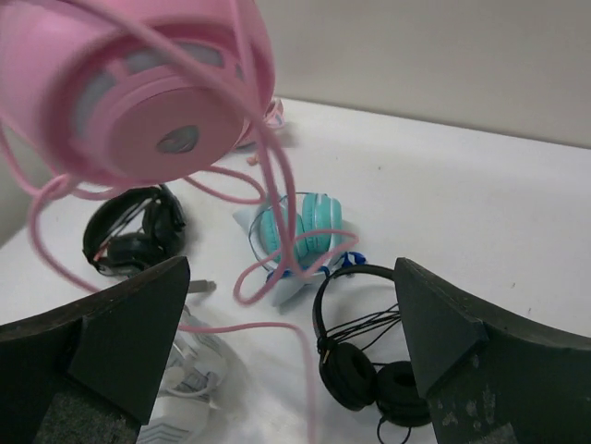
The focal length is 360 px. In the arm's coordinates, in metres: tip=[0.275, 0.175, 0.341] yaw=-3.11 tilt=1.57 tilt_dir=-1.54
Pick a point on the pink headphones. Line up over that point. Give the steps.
Pink headphones: at (130, 92)
Where the gripper would land: (350, 426)
Error right in the image ≈ -0.041 m
Error up in the image ≈ 0.028 m
Image right, in the arm's axes = (cos(yaw), sin(yaw)) = (cos(-3.11), sin(-3.11)) = (-1.000, -0.032)
Image up, in the arm's axes = (-sin(yaw), cos(yaw)) = (0.032, -1.000)
Move = error right × image right + error up × image up = -0.041 × (-1.000, -0.032) + 0.028 × (0.032, -1.000) = (0.042, -0.027) m
Target = tip + move = (0.275, 0.175) + (0.042, -0.027) = (0.317, 0.148) m
Distance to move = √(0.042² + (-0.027)²) = 0.050 m
Lined up before the move (within 0.02 m)? 0.050 ≥ 0.02, so no
